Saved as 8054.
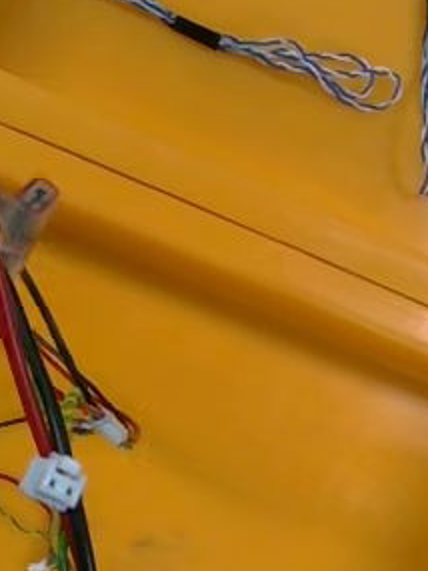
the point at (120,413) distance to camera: 32.5 centimeters
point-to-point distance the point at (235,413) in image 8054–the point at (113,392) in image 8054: 5.2 centimeters
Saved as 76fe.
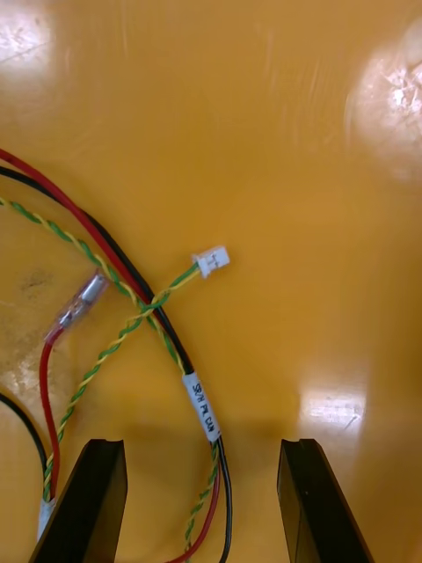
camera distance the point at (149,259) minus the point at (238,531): -3.6 centimeters
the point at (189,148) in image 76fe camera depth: 8.1 centimeters
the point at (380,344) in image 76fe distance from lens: 9.8 centimeters
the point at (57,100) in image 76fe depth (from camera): 7.8 centimeters
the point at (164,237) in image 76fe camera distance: 8.8 centimeters
